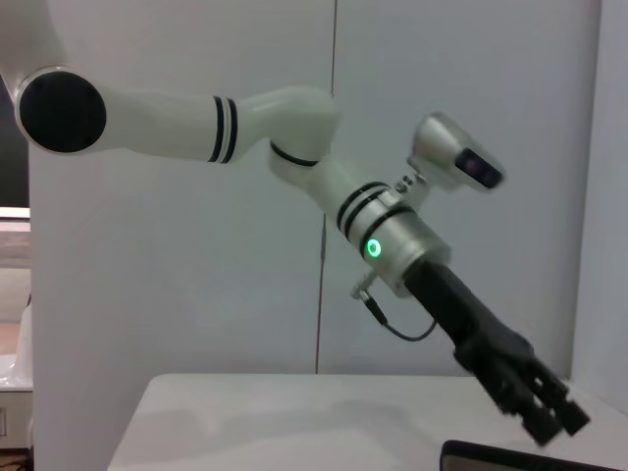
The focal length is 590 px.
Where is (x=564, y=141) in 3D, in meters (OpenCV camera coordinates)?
(0.341, -0.134, 0.836)

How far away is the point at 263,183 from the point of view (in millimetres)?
790

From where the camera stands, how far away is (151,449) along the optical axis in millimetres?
580

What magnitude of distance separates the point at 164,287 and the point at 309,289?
0.638 ft

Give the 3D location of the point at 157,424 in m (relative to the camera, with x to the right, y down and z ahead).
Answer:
(-0.174, 0.199, 0.638)

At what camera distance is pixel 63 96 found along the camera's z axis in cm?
43.0

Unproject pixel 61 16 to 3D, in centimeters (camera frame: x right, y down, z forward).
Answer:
(-31.8, -27.2, 73.5)

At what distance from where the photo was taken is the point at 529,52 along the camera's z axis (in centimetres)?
81.4

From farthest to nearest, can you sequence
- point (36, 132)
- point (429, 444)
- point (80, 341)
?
point (80, 341), point (429, 444), point (36, 132)

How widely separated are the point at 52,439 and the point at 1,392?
4.001 feet

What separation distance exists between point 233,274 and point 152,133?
353mm

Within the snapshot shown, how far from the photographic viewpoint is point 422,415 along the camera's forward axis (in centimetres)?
71.0

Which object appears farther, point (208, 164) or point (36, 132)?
point (208, 164)

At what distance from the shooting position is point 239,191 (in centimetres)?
78.7

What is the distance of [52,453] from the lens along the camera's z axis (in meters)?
0.811

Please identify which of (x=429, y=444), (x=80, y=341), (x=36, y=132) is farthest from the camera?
(x=80, y=341)

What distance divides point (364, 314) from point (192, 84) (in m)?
0.384

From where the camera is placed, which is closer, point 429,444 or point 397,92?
point 429,444

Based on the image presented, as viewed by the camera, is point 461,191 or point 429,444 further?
point 461,191

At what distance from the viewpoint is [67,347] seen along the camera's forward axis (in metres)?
0.792

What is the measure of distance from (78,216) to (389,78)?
443 millimetres

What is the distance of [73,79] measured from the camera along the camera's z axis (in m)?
0.431

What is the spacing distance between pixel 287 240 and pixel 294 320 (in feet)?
0.366
